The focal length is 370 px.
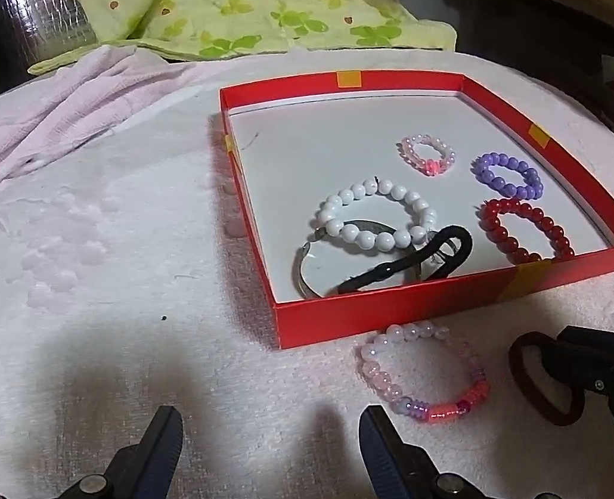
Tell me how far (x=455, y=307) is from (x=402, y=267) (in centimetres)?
3.3

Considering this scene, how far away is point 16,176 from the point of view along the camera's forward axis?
1.152 feet

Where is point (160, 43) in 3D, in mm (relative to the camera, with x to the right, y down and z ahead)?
(-239, -377, 537)

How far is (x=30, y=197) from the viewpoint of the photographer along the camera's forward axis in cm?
28.4

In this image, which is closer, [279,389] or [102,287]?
[279,389]

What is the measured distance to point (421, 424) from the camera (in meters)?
0.133

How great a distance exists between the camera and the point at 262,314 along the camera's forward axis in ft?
0.586

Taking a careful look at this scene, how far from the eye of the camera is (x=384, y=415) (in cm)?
10.5

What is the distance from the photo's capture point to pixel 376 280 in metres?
0.179

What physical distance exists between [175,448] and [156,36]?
0.807m

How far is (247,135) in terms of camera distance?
298mm

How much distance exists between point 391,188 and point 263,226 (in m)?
0.083

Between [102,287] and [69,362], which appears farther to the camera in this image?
[102,287]

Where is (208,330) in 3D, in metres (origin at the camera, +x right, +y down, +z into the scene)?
(-0.048, 0.039, 0.172)

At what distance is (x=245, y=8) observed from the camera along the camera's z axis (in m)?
0.626

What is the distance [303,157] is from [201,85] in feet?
0.920
